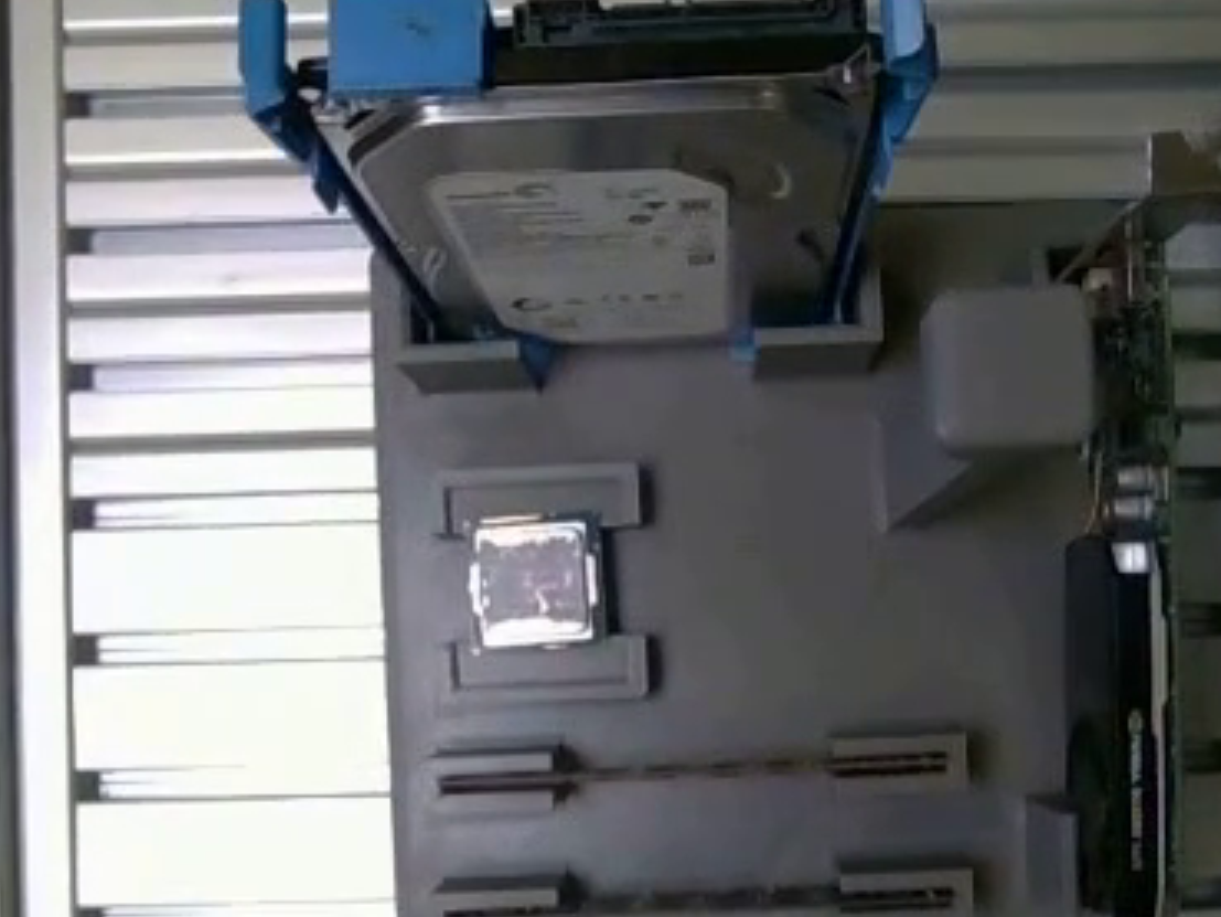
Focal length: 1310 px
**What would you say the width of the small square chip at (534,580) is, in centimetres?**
3.4 cm

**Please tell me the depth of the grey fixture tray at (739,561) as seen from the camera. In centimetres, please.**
36.6 cm

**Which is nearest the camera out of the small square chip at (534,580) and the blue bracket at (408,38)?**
the blue bracket

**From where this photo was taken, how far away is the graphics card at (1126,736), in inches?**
11.7 in

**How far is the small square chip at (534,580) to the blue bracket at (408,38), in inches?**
6.3 in

